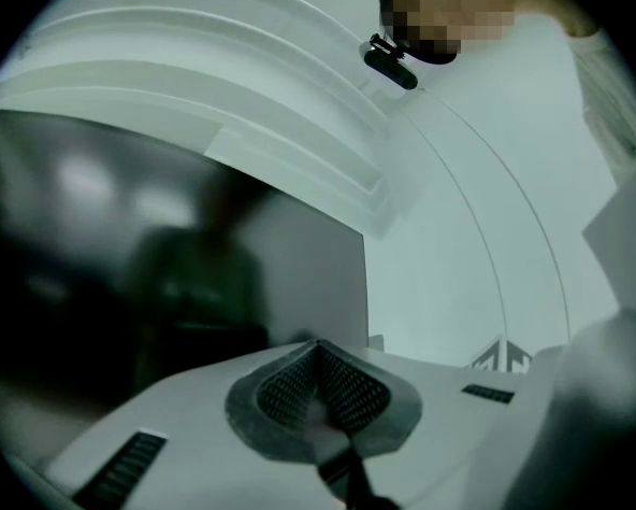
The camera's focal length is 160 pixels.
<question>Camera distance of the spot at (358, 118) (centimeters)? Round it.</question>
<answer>The camera is 109 centimeters from the spot at (358, 118).</answer>
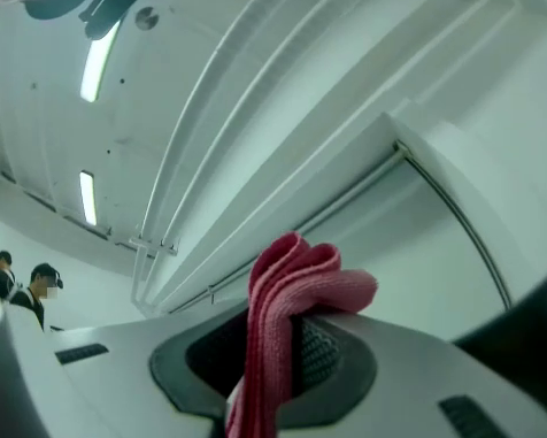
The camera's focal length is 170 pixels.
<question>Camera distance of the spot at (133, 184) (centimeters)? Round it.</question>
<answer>The camera is 213 centimeters from the spot at (133, 184).</answer>
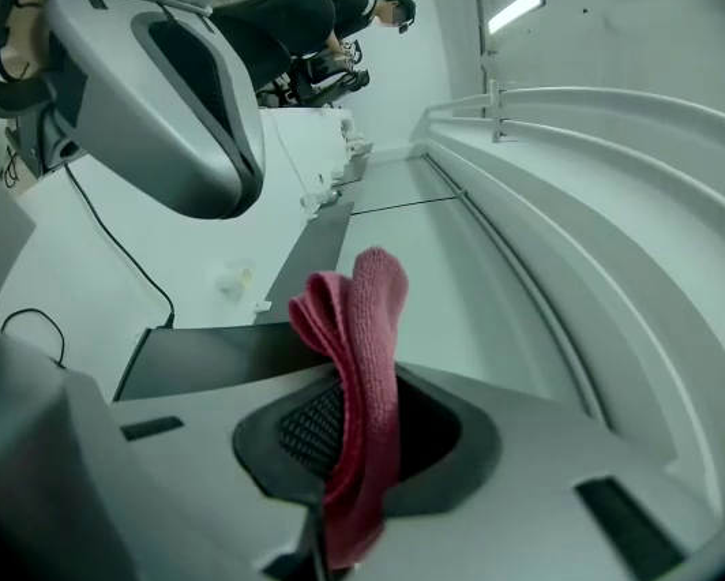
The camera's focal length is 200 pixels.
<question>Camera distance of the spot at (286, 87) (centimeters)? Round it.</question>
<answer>The camera is 168 centimeters from the spot at (286, 87).</answer>
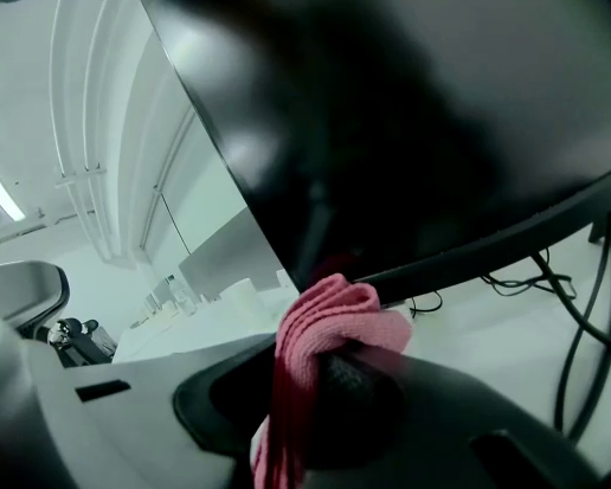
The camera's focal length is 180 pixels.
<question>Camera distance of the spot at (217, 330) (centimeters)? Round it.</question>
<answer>The camera is 42 centimeters from the spot at (217, 330).</answer>
